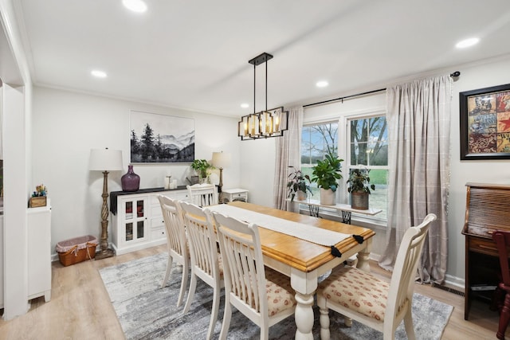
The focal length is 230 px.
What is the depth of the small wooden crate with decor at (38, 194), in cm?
247.9
